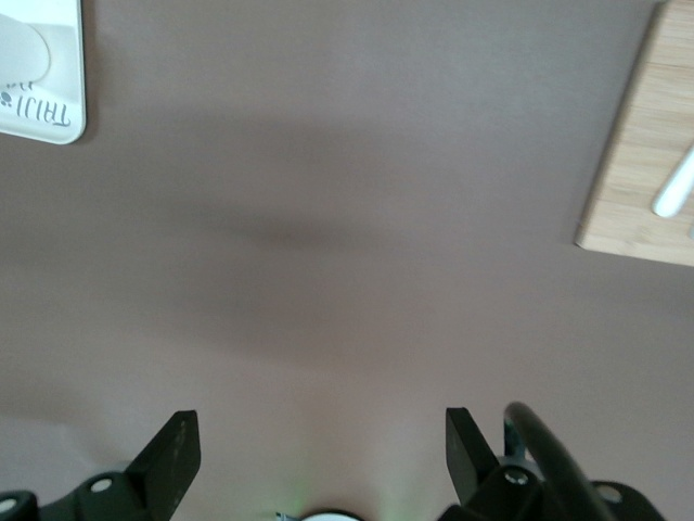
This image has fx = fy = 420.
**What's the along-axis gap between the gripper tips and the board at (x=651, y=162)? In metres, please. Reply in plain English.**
About 0.268 meters.

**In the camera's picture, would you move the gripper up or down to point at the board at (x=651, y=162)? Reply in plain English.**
Should be up.

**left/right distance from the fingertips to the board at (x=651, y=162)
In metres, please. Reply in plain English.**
From here, 0.317 meters to the right.

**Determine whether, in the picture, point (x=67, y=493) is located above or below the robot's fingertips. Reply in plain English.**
In the picture, point (x=67, y=493) is below the robot's fingertips.

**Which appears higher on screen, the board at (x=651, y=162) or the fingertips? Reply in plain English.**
The board at (x=651, y=162) is higher in the picture.

